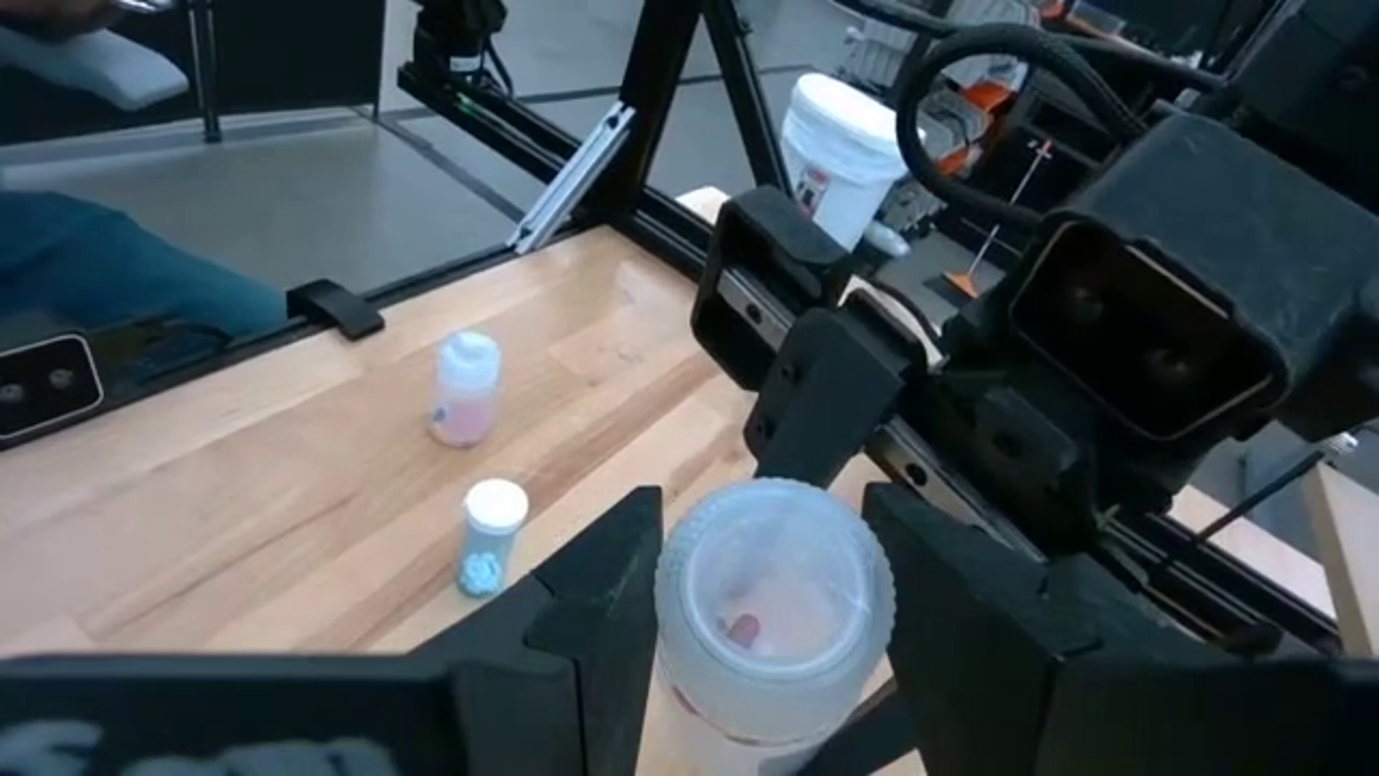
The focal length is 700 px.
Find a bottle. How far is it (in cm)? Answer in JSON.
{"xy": [470, 356], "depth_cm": 36.7}
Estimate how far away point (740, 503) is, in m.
0.097
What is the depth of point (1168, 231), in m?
0.119
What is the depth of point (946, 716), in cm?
7.7
